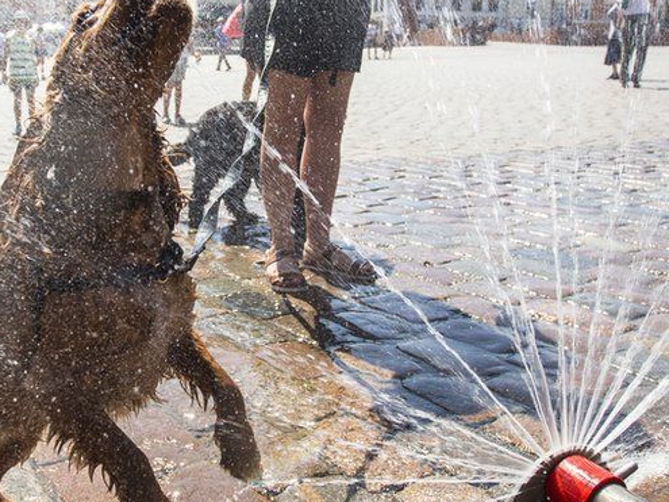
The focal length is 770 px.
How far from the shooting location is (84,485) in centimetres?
224

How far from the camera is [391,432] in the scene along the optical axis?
2.52 meters

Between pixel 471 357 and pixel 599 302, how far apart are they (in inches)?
39.9

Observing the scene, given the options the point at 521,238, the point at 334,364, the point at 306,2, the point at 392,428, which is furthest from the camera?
the point at 521,238

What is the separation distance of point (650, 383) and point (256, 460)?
164cm

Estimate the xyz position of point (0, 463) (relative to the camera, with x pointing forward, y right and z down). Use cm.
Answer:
(196, -88, 56)

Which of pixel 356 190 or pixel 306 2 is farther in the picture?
pixel 356 190

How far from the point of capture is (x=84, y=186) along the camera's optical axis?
1685 millimetres

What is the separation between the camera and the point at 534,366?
3081 millimetres

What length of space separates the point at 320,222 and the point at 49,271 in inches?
101

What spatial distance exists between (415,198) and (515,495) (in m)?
4.29

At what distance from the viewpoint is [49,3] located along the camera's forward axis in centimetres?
2360

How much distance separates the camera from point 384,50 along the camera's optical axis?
39.1 meters

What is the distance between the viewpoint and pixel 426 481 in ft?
7.34

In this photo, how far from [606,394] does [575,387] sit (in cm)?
11

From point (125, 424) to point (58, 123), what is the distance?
4.01ft

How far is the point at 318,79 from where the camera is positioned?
3919 mm

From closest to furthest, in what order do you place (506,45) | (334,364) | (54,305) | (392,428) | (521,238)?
(54,305) → (392,428) → (334,364) → (521,238) → (506,45)

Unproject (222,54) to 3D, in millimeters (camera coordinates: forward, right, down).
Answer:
(24288, -3578, -6208)

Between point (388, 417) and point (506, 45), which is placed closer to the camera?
point (388, 417)

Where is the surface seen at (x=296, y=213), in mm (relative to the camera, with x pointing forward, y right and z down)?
(4719, -237, -232)

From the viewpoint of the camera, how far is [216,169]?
5160mm

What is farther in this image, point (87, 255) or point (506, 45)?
point (506, 45)
